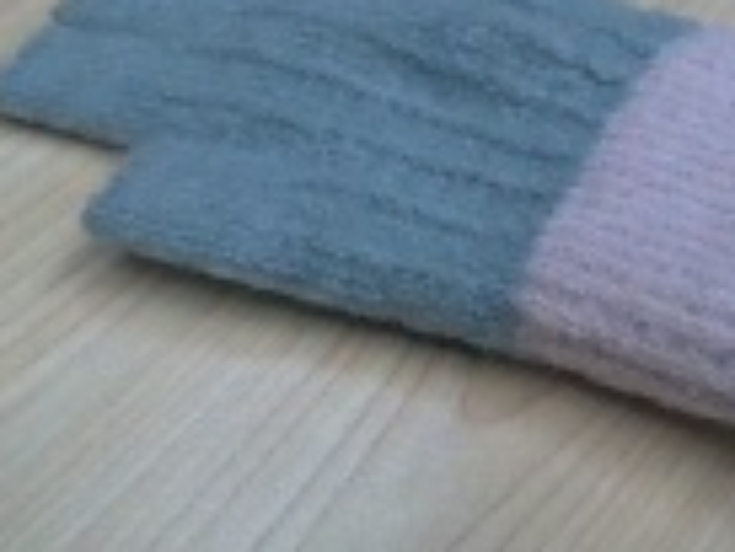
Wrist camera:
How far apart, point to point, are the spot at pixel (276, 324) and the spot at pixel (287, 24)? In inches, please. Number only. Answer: 2.5
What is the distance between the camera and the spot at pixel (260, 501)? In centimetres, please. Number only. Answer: 15.1
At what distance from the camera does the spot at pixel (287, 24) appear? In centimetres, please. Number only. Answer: 20.9
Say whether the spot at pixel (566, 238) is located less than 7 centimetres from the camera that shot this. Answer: no
